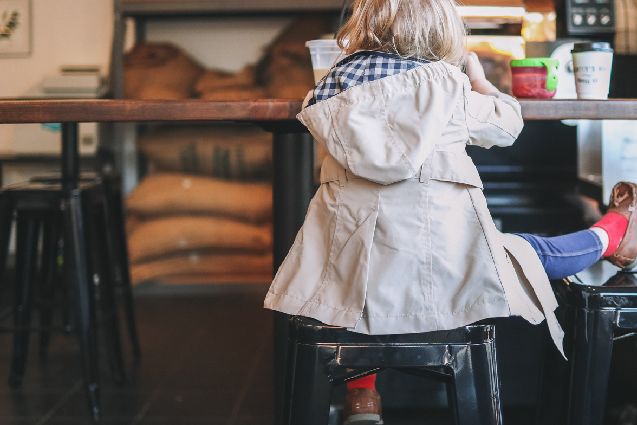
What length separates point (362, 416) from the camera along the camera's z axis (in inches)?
50.9

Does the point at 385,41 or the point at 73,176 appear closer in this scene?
the point at 385,41

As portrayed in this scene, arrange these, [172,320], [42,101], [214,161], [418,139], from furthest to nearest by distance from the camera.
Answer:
1. [214,161]
2. [172,320]
3. [42,101]
4. [418,139]

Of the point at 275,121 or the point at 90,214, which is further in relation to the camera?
the point at 90,214

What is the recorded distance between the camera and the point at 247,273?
4133mm

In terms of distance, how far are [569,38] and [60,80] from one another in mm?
2794

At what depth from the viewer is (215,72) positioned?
14.2ft

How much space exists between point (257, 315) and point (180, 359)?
69 cm

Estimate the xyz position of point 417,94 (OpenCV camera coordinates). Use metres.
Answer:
(0.16, -0.19, 1.22)

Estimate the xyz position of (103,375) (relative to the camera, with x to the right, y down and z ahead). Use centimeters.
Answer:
(-74, 56, 281)

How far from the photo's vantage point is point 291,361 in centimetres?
123

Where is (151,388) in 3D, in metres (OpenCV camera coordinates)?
(-0.54, 0.57, 2.64)

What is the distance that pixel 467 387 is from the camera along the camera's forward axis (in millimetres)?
1175

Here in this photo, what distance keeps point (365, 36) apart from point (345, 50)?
75 millimetres

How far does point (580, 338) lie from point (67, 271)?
1.68 metres

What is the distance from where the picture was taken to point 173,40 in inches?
177

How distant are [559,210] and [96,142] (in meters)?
2.76

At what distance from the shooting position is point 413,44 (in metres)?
1.30

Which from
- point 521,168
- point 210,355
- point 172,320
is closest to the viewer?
point 521,168

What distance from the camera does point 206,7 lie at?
4012 mm

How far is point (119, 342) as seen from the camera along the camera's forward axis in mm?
2745

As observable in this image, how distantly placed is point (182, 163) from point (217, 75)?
51 cm

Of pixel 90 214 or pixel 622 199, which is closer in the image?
pixel 622 199
